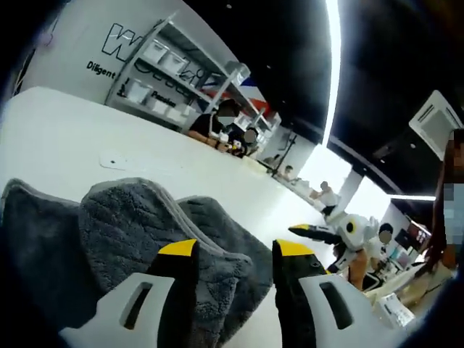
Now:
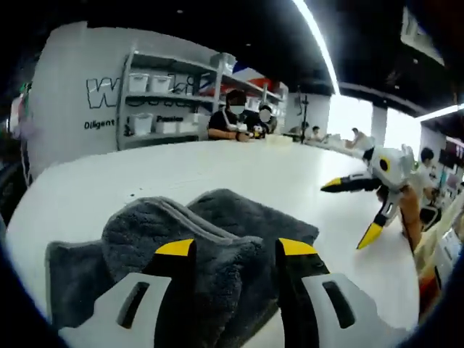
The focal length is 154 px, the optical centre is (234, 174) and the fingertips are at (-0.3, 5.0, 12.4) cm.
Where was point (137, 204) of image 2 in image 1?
[134, 183]
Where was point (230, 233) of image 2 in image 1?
[216, 245]
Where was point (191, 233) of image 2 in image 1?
[183, 233]
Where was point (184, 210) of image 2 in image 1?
[177, 207]
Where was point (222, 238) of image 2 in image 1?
[211, 248]
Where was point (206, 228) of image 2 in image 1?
[196, 232]
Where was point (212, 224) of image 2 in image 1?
[200, 230]
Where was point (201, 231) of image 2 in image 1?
[193, 235]
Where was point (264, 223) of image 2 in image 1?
[242, 244]
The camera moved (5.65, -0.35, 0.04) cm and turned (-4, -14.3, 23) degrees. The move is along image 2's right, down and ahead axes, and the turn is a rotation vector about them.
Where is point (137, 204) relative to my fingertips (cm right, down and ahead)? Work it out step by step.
Same point in image 1: (134, 183)
Lens distortion: too large to triangulate
Depth ≈ 14.9 cm
Right of the camera ≈ -11.1 cm
Down from the camera ≈ 3.5 cm
Offset = (right, down, depth) − fingertips = (-11.1, 3.5, 14.9) − (-0.3, 5.0, 12.4) = (-10.8, -1.5, 2.5) cm
Between the fingers? no
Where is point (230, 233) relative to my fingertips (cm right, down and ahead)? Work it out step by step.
Same point in image 1: (216, 245)
Lens distortion: small
Without the rotation = (216, 245) rotated by (4, 14.3, -23) degrees = (281, 228)
Parallax in x = 281 − 230 = 51 px
Pixels from centre = 281 − 234 = 47 px
Depth = (focal length × move right − pixels from centre × move ahead) / parallax = (154 × 5.65 − 47 × 0.04) / 51 = (870.1 − 1.88) / 51 = 868.22 / 51 = 17.0 cm
Right of the camera ≈ -0.5 cm
Down from the camera ≈ 6.9 cm
Offset = (right, down, depth) − fingertips = (-0.5, 6.9, 17.0) − (-0.3, 5.0, 12.4) = (-0.2, 1.9, 4.6) cm
Between the fingers? no
